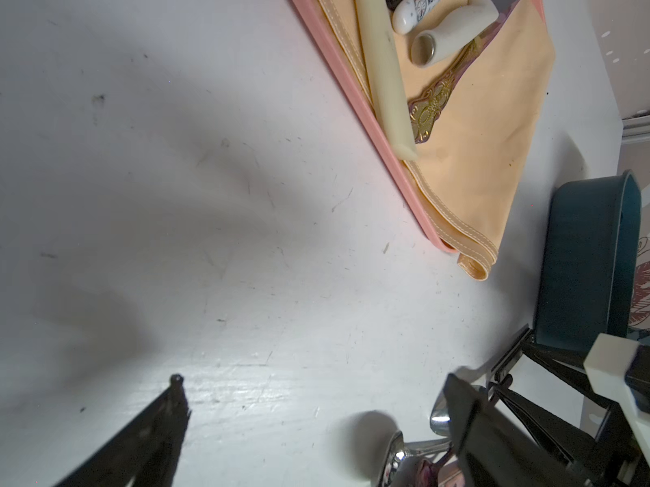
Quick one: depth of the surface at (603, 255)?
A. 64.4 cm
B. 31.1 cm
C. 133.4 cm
B
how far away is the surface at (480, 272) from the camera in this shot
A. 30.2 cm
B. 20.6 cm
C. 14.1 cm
B
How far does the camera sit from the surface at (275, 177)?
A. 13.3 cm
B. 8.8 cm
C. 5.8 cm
A
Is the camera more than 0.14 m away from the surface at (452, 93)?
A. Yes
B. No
A
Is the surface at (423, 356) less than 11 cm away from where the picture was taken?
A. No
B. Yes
A
